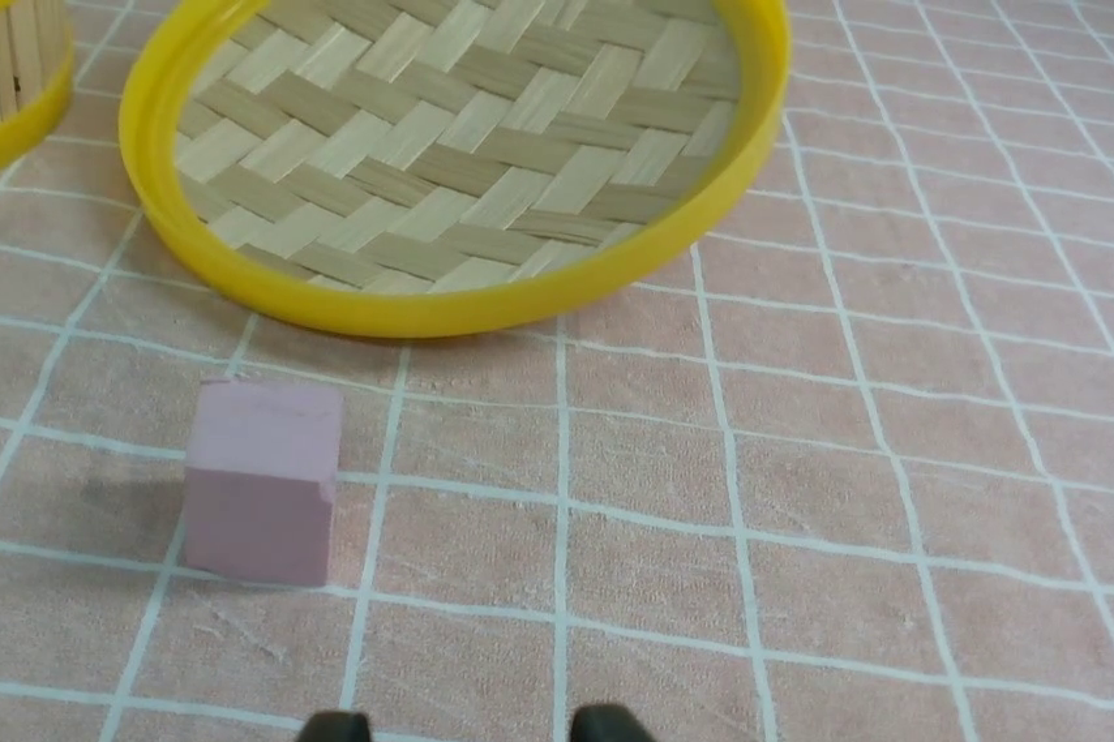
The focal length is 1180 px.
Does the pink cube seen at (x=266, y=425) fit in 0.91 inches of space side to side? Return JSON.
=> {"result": false}
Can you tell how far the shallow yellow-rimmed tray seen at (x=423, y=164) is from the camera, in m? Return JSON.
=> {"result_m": 0.416}
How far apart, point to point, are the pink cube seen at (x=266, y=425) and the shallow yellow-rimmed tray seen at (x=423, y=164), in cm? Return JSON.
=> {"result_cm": 17.5}
